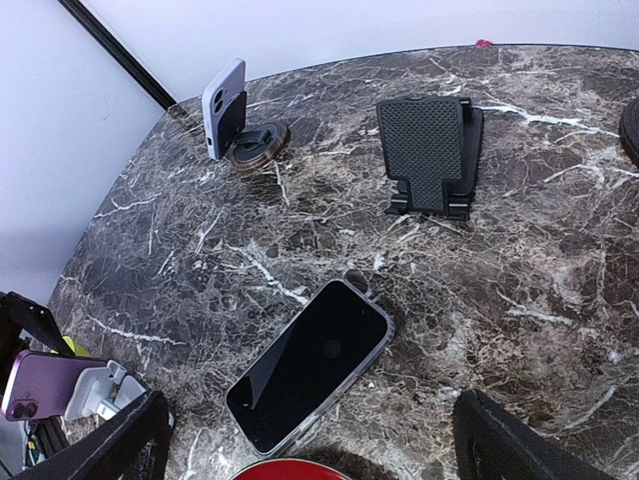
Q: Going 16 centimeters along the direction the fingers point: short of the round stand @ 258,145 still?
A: Yes
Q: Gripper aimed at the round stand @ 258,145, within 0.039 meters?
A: No
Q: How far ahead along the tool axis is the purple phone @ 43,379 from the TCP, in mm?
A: 89 millimeters
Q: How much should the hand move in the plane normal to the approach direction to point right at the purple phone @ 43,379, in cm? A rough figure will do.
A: Left: 24 centimeters and down: 13 centimeters
